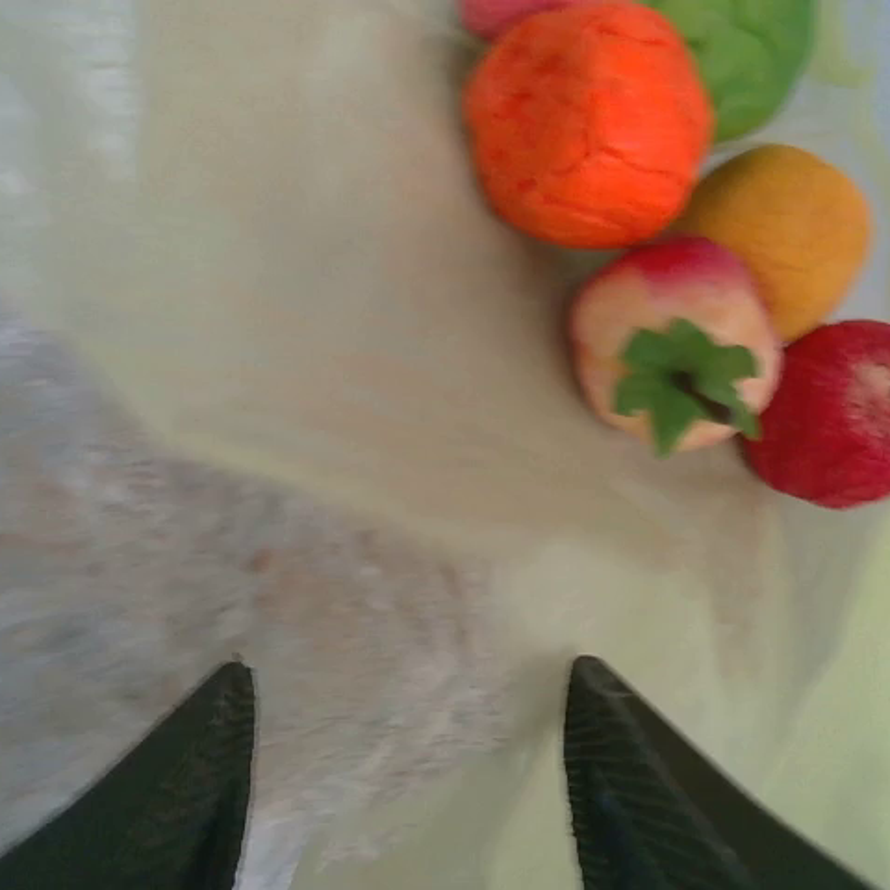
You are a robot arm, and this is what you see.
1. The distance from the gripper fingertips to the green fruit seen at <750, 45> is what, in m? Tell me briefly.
Something like 0.22 m.
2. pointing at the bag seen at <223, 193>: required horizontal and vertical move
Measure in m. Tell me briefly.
Jog 0.04 m left and 0.05 m up.
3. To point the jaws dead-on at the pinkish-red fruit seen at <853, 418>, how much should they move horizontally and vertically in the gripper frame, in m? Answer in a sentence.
It's 0.15 m right and 0.03 m down in the gripper's frame.
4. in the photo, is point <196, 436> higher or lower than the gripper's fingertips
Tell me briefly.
Point <196, 436> is higher in the photo.
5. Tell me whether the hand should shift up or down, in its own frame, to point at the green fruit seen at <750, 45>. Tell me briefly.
Move up.
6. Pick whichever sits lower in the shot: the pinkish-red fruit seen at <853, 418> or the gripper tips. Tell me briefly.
In the shot, the gripper tips appear lower than the pinkish-red fruit seen at <853, 418>.
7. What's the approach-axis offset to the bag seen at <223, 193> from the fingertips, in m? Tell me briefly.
0.09 m from the fingertips.
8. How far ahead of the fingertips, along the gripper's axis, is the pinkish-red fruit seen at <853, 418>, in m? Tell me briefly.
0.15 m from the fingertips.
